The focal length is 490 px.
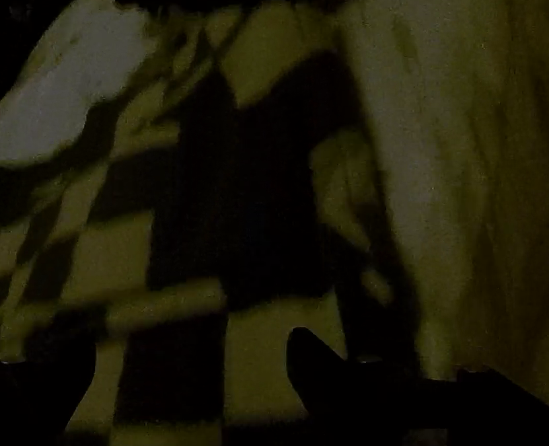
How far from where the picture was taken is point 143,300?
197 millimetres

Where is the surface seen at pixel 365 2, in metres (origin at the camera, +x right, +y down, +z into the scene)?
(0.055, -0.121, 0.251)

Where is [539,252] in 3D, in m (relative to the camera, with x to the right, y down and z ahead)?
(0.119, 0.013, 0.194)

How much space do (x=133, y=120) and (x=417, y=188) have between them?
0.175 metres

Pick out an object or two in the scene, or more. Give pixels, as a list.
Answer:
- cloth (109,252)

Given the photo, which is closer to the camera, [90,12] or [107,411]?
[107,411]

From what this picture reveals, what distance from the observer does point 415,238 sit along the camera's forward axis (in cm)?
18.4

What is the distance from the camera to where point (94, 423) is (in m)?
0.173

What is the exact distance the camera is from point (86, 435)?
0.560 ft

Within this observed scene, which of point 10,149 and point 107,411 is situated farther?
point 10,149

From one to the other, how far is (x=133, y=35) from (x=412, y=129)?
30.1 cm

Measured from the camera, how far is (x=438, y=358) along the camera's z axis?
16.8 cm

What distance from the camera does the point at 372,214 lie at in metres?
0.188

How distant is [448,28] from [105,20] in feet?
1.143

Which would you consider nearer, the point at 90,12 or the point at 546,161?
the point at 546,161

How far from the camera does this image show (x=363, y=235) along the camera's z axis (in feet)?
0.602

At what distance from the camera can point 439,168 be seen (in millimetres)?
191

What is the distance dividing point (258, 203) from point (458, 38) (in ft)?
0.434
